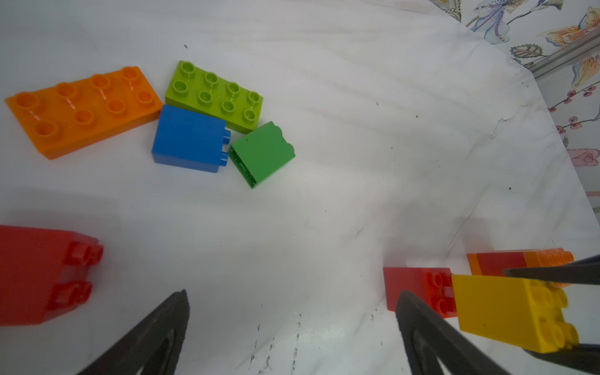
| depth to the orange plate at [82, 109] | 11.3 cm |
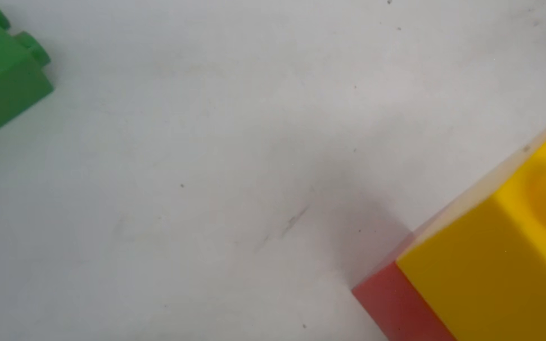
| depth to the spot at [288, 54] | 15.4 cm |
